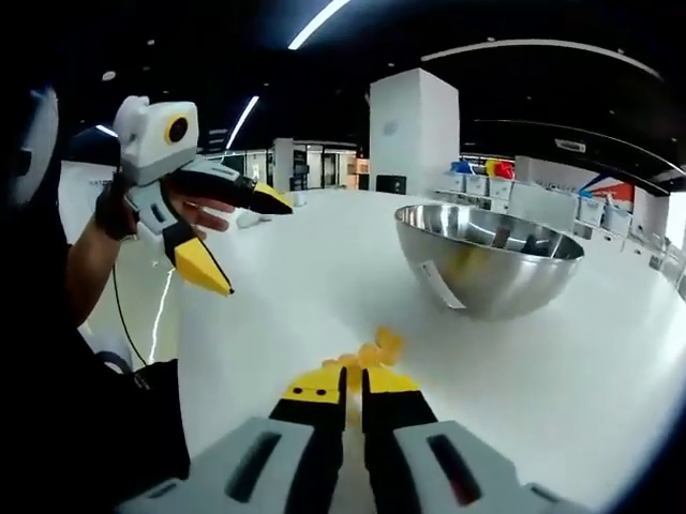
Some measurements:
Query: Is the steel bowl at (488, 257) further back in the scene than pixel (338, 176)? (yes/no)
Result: no
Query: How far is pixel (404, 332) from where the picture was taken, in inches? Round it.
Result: 7 inches
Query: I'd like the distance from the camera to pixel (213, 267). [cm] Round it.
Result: 13 centimeters
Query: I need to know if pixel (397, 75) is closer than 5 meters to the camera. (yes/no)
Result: yes
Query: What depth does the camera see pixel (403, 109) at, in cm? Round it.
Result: 256 centimeters
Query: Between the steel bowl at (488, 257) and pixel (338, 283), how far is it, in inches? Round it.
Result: 7 inches
